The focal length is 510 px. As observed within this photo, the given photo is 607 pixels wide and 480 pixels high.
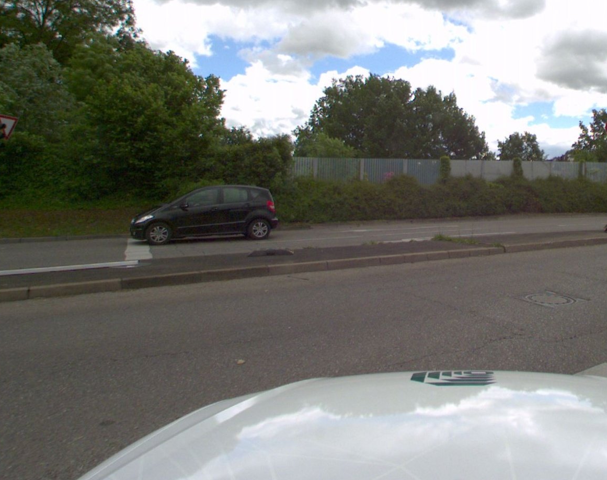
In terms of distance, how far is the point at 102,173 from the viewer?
20080 mm

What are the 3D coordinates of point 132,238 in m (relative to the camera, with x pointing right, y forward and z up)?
(-4.83, 17.47, 0.14)

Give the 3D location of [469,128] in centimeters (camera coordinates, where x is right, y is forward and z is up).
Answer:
(1441, 4178, 950)

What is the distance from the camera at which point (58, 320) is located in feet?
22.0

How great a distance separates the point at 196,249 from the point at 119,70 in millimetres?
9482

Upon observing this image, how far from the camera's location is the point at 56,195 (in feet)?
64.7

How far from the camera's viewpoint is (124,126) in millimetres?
22524

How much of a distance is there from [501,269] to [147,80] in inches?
649

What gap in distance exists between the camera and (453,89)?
164ft

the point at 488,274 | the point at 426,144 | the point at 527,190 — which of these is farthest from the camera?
the point at 426,144

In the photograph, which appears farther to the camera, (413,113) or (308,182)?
(413,113)

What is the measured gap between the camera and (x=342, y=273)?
874 cm

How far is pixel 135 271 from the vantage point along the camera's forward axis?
903 centimetres

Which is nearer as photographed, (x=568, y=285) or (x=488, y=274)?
(x=568, y=285)

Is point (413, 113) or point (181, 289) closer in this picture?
point (181, 289)

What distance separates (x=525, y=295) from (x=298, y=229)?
41.4 ft

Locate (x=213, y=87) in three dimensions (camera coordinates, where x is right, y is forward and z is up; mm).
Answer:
(-3342, 21201, 5986)

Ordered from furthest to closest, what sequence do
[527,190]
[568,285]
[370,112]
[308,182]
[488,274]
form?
[370,112] > [527,190] > [308,182] > [488,274] > [568,285]

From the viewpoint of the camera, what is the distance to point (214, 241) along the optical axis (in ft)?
52.4

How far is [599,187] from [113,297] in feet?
75.1

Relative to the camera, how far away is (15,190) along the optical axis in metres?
19.7

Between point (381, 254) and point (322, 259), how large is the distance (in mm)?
1137

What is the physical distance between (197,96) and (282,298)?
15580 millimetres
